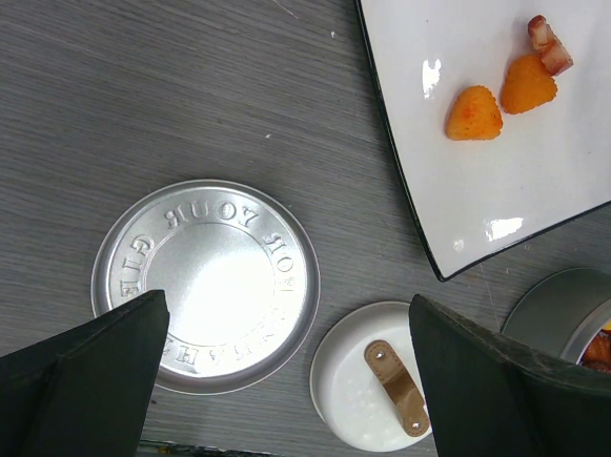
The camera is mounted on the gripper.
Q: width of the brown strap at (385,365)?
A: 1.8 cm
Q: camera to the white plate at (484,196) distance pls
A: 27.8 cm
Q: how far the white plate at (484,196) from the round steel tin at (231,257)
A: 17.4 cm
